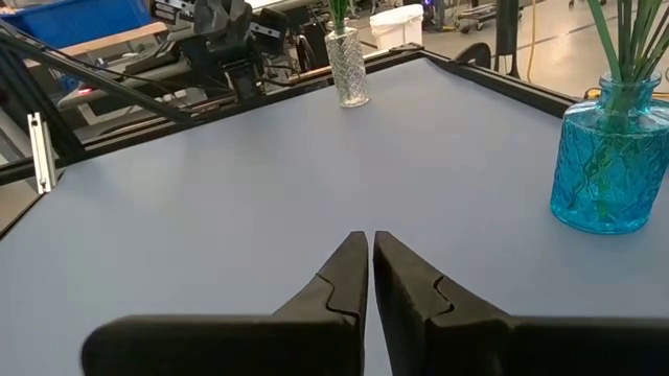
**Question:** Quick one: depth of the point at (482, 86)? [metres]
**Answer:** Close to 0.530 m.

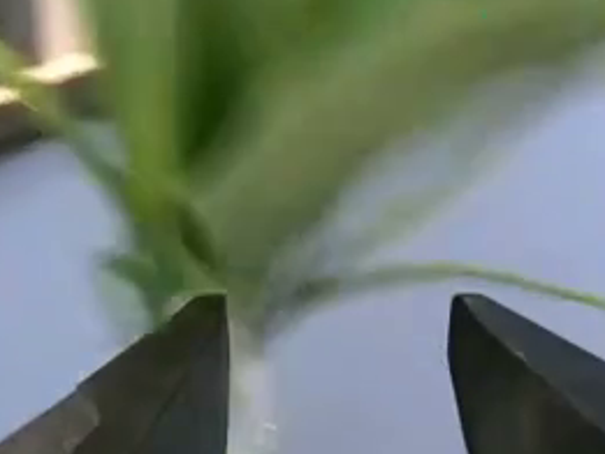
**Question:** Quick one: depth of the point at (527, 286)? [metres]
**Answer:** Close to 0.385 m.

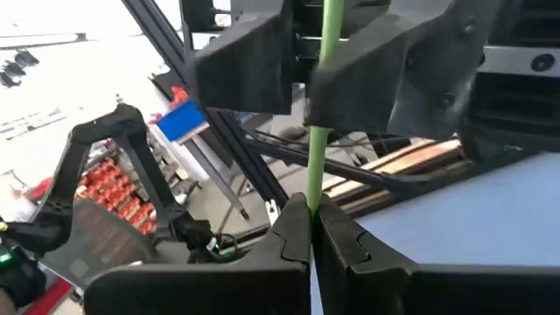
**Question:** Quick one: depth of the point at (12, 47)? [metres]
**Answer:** Close to 2.398 m.

